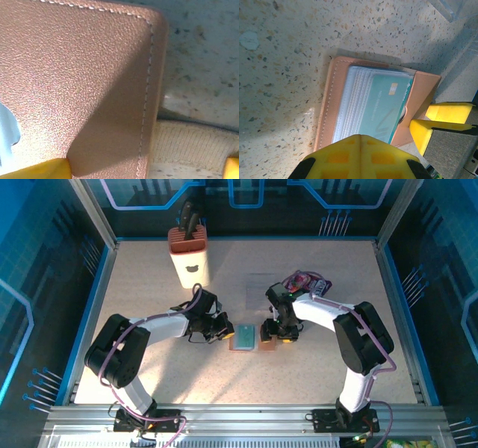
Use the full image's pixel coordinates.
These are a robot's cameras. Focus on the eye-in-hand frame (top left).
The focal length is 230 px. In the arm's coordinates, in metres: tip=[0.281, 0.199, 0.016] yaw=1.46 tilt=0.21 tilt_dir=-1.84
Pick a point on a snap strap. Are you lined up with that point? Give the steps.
Snap strap: pixel (214, 146)
Where the gripper would land: (146, 169)
Gap right in the image ≈ 0.025 m
Gap up in the image ≈ 0.012 m
Image right, in the arm's axes = (cos(yaw), sin(yaw)) = (cos(1.46), sin(1.46)) = (0.111, 0.994)
Image up, in the arm's axes = (-sin(yaw), cos(yaw)) = (-0.994, 0.111)
Move = gap right × image right + gap up × image up = 0.025 × (0.111, 0.994) + 0.012 × (-0.994, 0.111) = (-0.009, 0.026) m
New position = tip + move = (0.281, 0.199) + (-0.009, 0.026) = (0.272, 0.225) m
Distance to move = √((-0.009)² + 0.026²) = 0.028 m
Lined up (within 0.02 m)? 0.028 ≥ 0.02, so no
